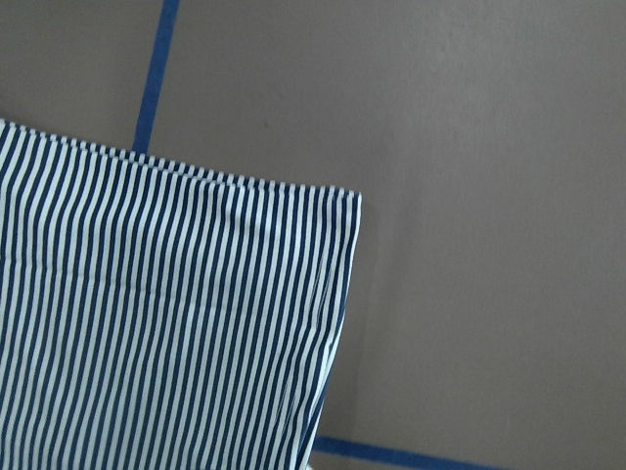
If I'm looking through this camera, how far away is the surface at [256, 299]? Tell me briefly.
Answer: That's 10.5 inches.
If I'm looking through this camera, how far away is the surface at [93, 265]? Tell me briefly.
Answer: That's 10.5 inches.
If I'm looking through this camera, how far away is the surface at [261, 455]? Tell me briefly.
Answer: That's 10.0 inches.
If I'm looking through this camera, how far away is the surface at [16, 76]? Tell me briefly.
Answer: That's 10.8 inches.
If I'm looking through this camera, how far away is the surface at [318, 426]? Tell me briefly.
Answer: That's 10.6 inches.
